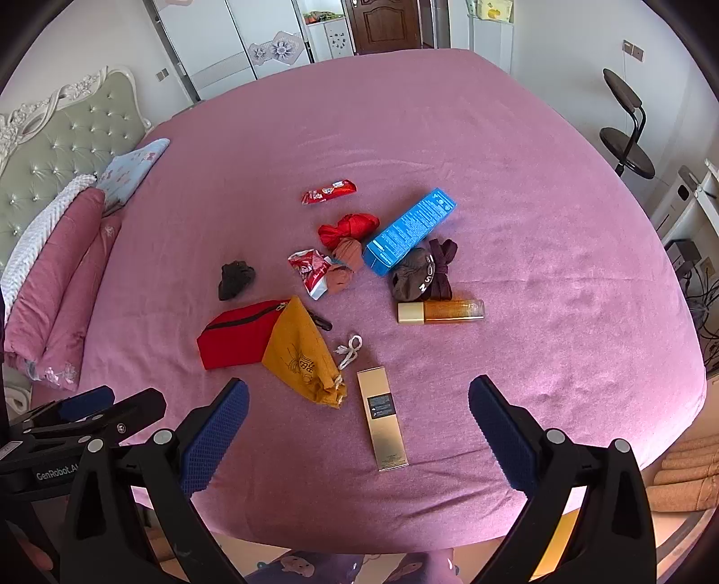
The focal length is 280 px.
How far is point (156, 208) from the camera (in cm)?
68.6
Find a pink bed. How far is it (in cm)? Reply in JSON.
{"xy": [562, 225], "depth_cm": 40.1}
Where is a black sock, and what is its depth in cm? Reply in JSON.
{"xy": [236, 279], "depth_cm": 44.0}
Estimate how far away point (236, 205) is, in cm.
58.1
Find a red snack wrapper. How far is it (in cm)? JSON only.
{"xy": [329, 191], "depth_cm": 50.2}
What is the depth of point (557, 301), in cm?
34.9
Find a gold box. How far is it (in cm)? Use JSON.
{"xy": [382, 418], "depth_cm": 30.0}
